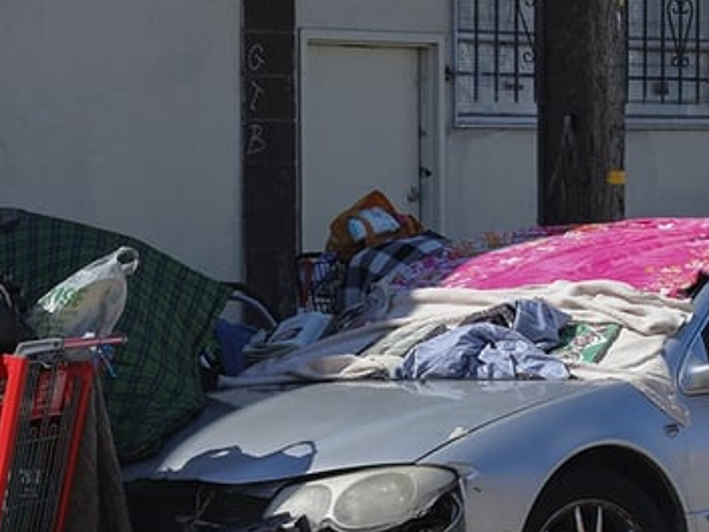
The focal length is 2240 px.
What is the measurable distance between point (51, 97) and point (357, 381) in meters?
4.50

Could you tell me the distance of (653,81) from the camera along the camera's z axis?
15061 millimetres

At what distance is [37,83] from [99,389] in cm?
515

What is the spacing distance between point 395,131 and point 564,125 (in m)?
3.86

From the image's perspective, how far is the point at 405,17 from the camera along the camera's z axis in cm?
1358

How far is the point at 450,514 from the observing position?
22.3 ft

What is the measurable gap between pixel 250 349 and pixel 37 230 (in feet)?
3.29

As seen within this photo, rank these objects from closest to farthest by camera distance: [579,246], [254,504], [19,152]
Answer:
[254,504] → [579,246] → [19,152]

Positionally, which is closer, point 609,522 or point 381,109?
point 609,522

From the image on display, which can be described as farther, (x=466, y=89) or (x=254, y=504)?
(x=466, y=89)

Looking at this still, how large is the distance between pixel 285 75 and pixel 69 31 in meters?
1.41

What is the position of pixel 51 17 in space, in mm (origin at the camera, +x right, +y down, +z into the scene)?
(-1622, -1332, 12057)

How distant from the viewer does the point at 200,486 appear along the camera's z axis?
23.9 ft

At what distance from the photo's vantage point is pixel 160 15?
40.9 ft

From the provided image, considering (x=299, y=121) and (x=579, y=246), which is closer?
(x=579, y=246)

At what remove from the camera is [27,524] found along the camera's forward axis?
6924 millimetres

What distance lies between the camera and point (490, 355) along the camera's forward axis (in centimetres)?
785

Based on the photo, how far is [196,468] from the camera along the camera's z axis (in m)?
7.33

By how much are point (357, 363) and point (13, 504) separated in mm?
1739

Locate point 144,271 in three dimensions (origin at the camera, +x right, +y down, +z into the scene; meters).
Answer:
(-0.79, 0.02, 8.39)

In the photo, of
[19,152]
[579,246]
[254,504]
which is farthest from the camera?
[19,152]

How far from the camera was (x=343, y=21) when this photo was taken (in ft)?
43.5

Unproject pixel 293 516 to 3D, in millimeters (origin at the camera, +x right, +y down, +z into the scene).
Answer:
(-189, 774, 6910)
